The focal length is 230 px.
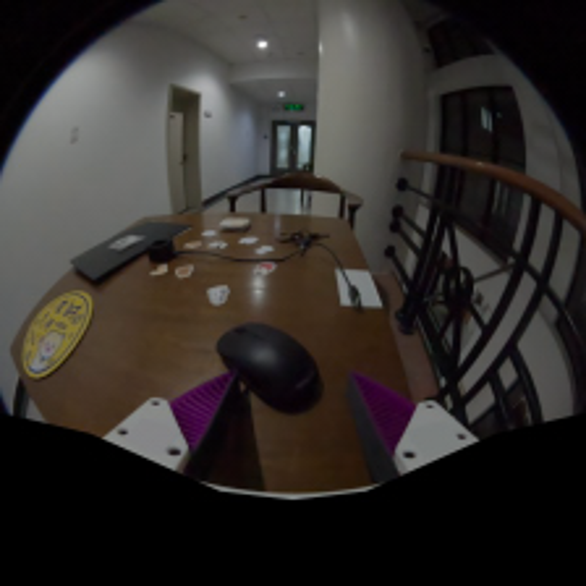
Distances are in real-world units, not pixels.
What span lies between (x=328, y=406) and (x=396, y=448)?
4.72 inches

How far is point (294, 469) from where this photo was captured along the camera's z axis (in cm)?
13.2

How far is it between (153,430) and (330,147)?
1.657 m

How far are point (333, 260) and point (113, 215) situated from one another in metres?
2.351

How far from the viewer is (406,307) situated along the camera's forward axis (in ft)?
3.708

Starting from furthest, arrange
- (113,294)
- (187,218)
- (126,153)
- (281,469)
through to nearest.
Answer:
(126,153) → (187,218) → (113,294) → (281,469)

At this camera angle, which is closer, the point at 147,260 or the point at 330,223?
the point at 147,260

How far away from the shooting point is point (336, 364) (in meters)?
0.222

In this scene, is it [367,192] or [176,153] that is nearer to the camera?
[367,192]

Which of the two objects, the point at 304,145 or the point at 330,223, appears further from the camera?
the point at 304,145

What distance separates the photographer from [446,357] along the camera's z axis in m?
0.712

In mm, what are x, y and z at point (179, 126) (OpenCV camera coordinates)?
(-1752, -2535, 2454)

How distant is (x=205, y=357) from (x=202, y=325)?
0.167ft

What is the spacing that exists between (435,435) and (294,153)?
708.3 cm

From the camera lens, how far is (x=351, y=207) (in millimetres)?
872

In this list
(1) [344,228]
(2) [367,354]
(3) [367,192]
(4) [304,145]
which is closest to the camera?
(2) [367,354]

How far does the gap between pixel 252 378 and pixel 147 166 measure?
2857 mm

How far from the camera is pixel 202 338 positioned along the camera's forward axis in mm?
242

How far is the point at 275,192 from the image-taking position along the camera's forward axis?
15.356 ft

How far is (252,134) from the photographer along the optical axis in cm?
505.1

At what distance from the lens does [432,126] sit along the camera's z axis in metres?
2.785

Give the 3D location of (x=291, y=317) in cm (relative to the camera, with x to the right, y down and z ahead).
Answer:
(-0.2, 3.1, 28.0)

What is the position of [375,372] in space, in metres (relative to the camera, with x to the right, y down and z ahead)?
(0.084, 0.082, 0.213)
